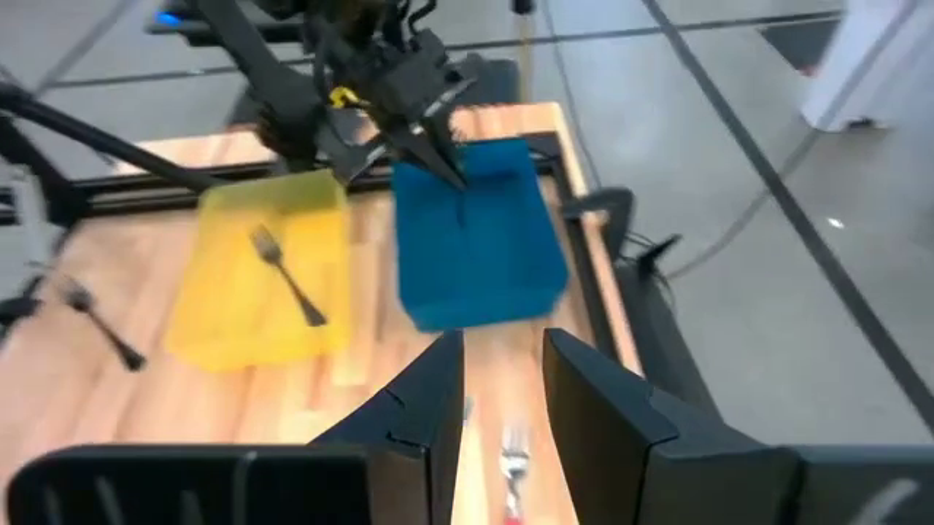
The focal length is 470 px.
Is the gripper going to be short of the silver fork @ column 514, row 458 even after moving 10 cm in the direction it points?
Answer: yes
What is the lateral distance, with direction, from the gripper tips to the silver fork @ column 514, row 458, in centimeters?
Answer: right by 3.7
